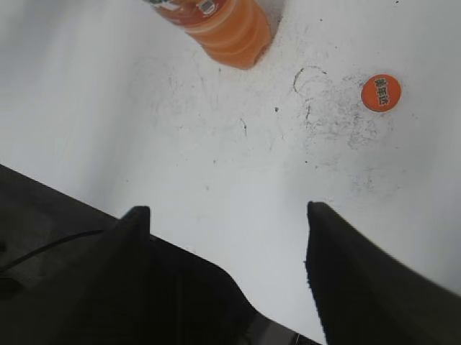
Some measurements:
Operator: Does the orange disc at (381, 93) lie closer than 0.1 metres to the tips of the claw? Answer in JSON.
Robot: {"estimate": false}
